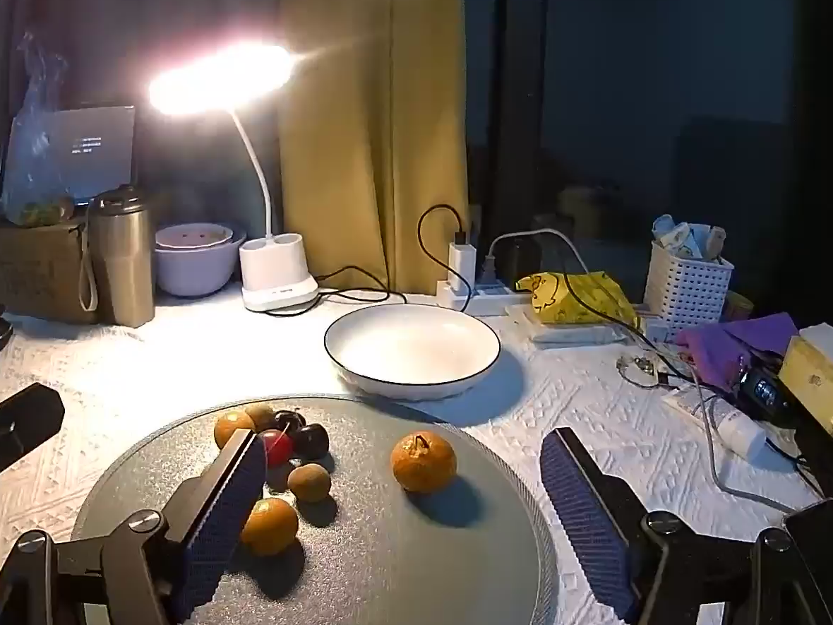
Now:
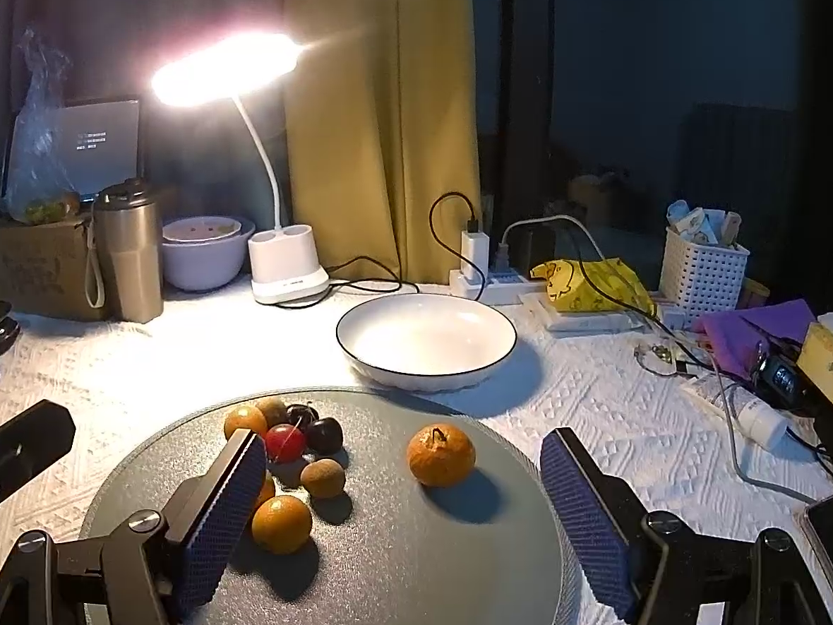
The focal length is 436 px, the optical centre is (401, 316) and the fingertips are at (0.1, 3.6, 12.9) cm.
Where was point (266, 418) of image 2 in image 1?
[255, 423]
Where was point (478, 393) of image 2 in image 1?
[461, 402]
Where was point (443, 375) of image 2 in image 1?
[428, 384]
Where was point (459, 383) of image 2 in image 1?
[443, 392]
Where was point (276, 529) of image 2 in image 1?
[263, 530]
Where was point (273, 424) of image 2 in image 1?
[262, 429]
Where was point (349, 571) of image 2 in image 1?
[334, 572]
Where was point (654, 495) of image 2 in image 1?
[643, 499]
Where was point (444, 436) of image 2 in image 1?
[426, 443]
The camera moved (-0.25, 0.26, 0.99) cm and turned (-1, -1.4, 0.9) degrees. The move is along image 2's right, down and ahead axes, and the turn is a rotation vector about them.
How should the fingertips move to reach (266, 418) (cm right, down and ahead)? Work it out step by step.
Match in image 1: (255, 423)
Lens distortion: small
Corrected for the turn = (255, 423) rotated by (1, 1.4, -0.9) degrees = (269, 416)
Parallax in x = 269 − 266 = 3 px, too small to triangulate
Estimated depth ≈ 30.6 cm
Right of the camera ≈ -10.0 cm
Down from the camera ≈ 7.6 cm
From the fingertips = (right, down, depth) − fingertips = (-10.0, 7.6, 30.6) − (0.1, 3.6, 12.9) = (-10.1, 4.0, 17.7) cm
Would the fingertips close on that exact spot? no
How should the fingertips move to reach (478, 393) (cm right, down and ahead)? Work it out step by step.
Match in image 1: (461, 402)
Lens distortion: small
Corrected for the turn = (461, 402) rotated by (1, 1.4, -0.9) degrees = (473, 393)
Parallax in x = 473 − 478 = -5 px, too small to triangulate
Estimated depth ≈ 37.9 cm
Right of the camera ≈ 6.8 cm
Down from the camera ≈ 6.9 cm
From the fingertips = (right, down, depth) − fingertips = (6.8, 6.9, 37.9) − (0.1, 3.6, 12.9) = (6.7, 3.3, 25.0) cm
Would the fingertips close on that exact spot? no
